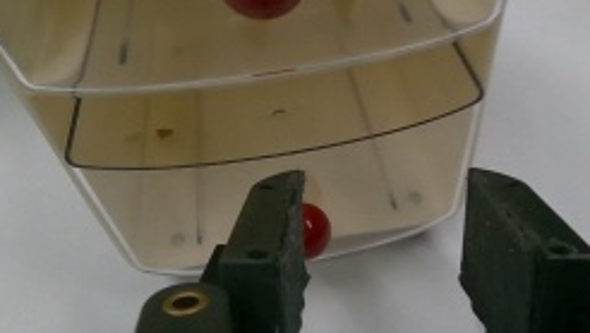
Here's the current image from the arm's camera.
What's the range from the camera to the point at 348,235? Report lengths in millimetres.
194 millimetres

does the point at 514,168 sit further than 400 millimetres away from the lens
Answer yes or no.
No

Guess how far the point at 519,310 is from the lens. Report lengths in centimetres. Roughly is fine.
7 centimetres

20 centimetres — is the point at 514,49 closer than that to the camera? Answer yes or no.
No

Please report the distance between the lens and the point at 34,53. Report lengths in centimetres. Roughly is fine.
13 centimetres

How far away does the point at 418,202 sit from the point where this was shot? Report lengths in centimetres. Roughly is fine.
19 centimetres

